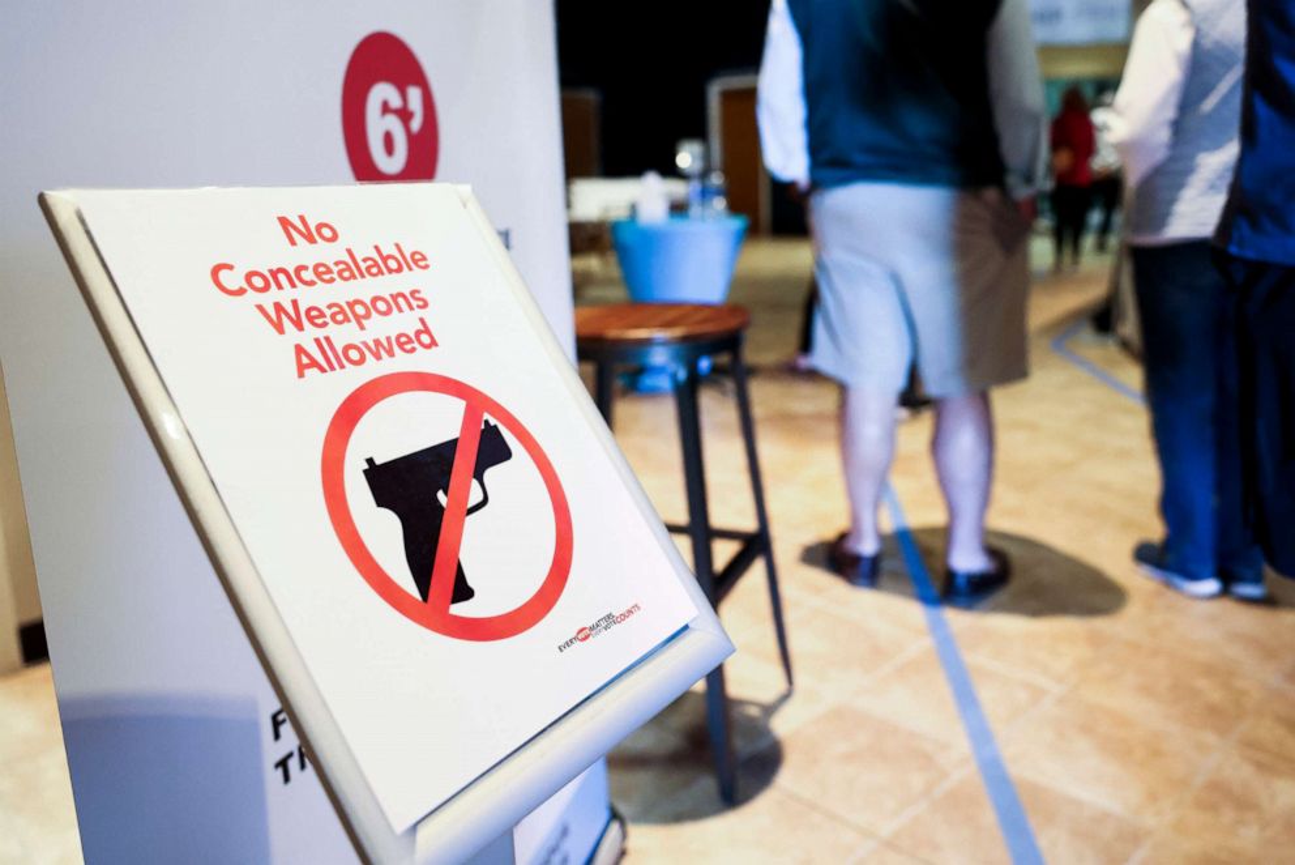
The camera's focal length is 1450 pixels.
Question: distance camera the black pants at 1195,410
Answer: 3.21 m

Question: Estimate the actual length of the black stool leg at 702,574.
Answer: 0.77 m

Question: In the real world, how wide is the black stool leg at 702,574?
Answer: 0.03 m

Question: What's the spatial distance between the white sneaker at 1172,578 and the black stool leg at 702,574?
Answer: 1.38 m

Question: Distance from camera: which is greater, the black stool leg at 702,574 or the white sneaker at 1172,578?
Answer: The white sneaker

